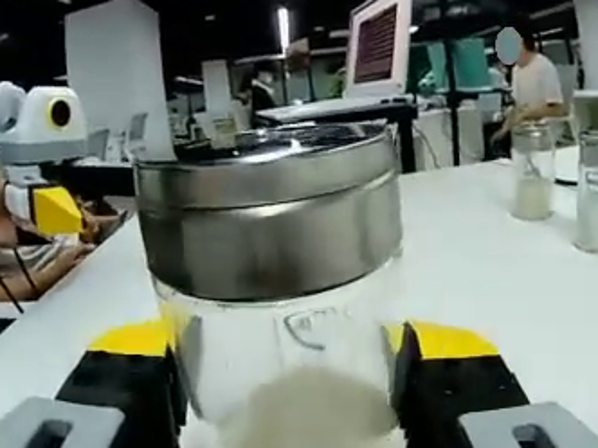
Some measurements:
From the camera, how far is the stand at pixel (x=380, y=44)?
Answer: By my estimate, the stand at pixel (x=380, y=44) is 0.715m from the camera.
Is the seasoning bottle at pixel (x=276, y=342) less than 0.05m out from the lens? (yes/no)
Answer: no
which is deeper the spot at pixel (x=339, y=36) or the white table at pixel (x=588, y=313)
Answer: Of the spot at pixel (x=339, y=36) and the white table at pixel (x=588, y=313), the one sitting further away is the spot at pixel (x=339, y=36).
